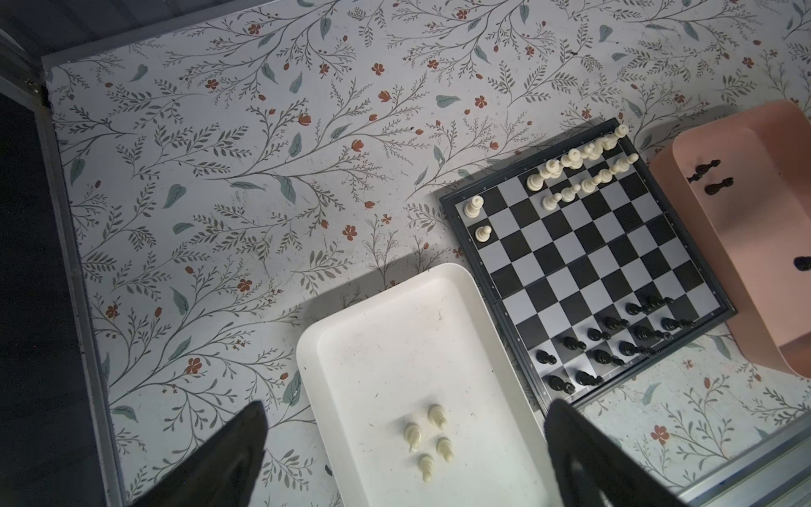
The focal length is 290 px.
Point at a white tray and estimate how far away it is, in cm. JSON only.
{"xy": [395, 343], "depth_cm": 30.9}
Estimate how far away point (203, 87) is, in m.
0.362
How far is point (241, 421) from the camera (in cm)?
8.2
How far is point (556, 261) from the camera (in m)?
0.316
